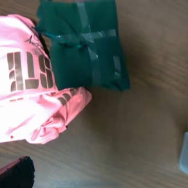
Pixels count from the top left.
Input: What translation, sideways and vertical only, points the jaws at the folded dark green garment at (84,45)?
Output: left by 5 centimeters and up by 2 centimeters
Input: Depth reading at the folded dark green garment at (84,45)?
Output: around 29 centimeters
Input: How far is the pink shirt at (14,78) laterally from where the fingertips are?
Output: left by 15 centimeters
Input: What's the along-axis gap between the gripper tips and the pink shirt at (14,78)?
Output: around 18 centimeters
